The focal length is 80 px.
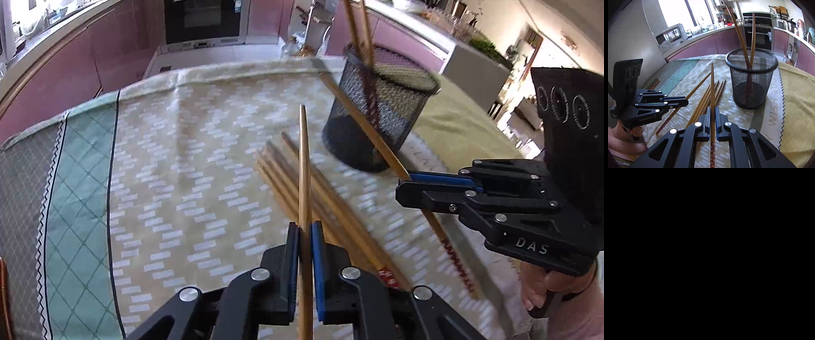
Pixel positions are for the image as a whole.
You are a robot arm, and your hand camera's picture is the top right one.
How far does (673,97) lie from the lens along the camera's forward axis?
15.6 centimetres

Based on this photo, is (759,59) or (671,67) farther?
(671,67)

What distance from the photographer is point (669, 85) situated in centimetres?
29.9

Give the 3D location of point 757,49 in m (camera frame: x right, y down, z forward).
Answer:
(0.087, -0.077, 0.120)

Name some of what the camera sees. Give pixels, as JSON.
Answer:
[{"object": "kitchen window", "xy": [680, 11]}]

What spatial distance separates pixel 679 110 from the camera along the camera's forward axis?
0.643ft

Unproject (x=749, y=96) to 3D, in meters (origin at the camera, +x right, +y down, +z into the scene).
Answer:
(0.064, 0.012, 0.125)

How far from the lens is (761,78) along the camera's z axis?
9.1cm

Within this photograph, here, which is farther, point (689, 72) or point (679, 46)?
point (679, 46)

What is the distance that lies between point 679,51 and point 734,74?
0.71 metres

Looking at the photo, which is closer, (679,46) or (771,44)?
(679,46)

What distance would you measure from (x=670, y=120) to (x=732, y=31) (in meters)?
1.81

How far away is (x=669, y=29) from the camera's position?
1.927 feet

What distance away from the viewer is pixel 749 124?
5.02 inches

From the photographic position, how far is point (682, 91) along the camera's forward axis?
0.812ft

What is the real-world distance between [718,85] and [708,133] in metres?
0.16

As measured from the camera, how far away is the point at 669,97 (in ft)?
0.49

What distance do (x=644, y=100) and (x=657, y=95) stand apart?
3.5 cm
